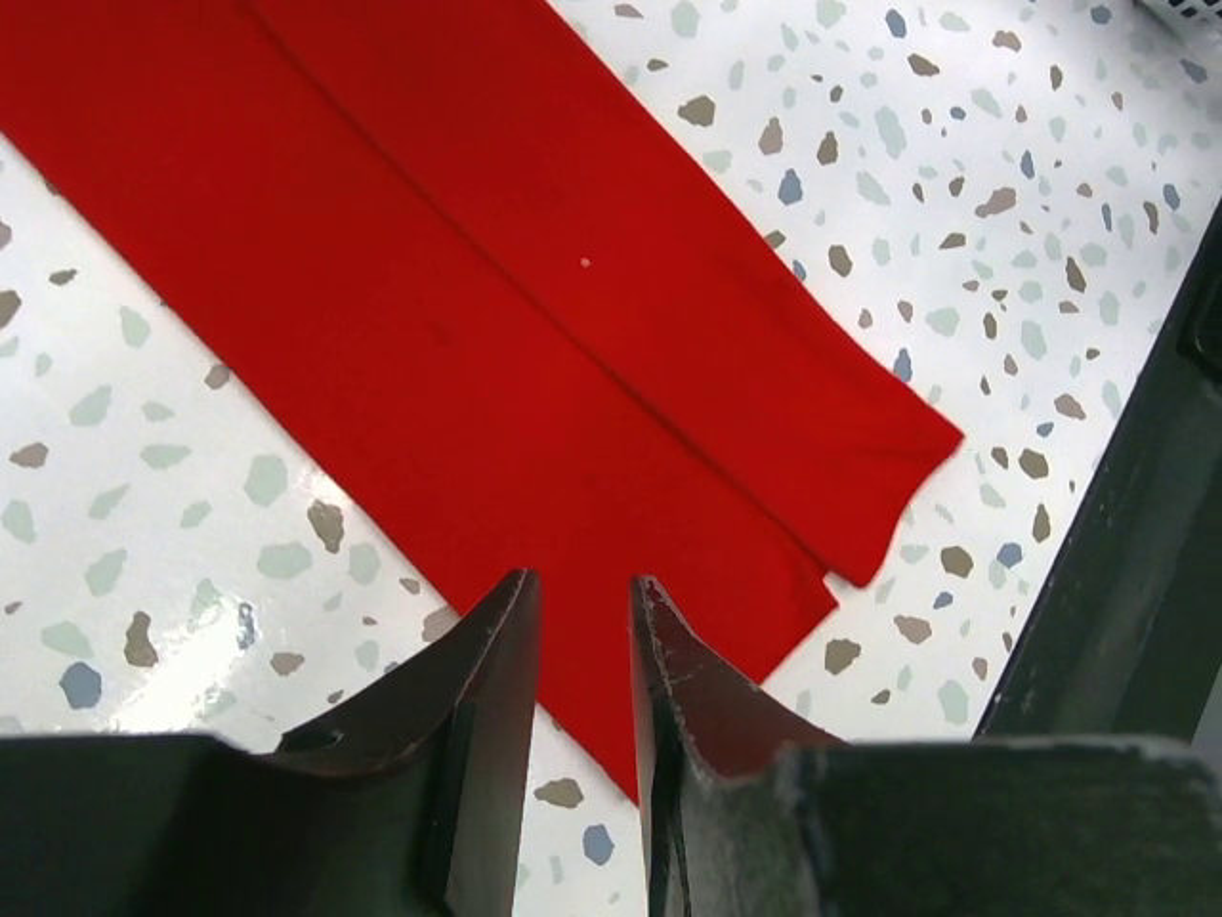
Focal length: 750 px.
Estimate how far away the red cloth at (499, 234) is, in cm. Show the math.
Real size ≈ 20.6 cm
Opposite edges: (290, 432), (636, 106)
Size in pixels = √((636 − 290)² + (432 − 106)²) = 475 px
Depth = focal length × real size / size in pixels = 750 × 20.6 / 475 = 32.5 cm
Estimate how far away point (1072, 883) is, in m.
0.030
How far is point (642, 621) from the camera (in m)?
0.116
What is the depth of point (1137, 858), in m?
0.030
